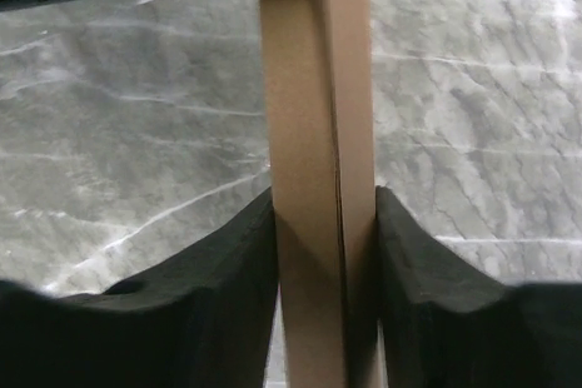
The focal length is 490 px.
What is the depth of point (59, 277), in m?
0.209
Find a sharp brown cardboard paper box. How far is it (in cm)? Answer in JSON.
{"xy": [317, 45], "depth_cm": 10.9}
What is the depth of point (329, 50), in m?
0.107
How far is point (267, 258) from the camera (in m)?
0.119
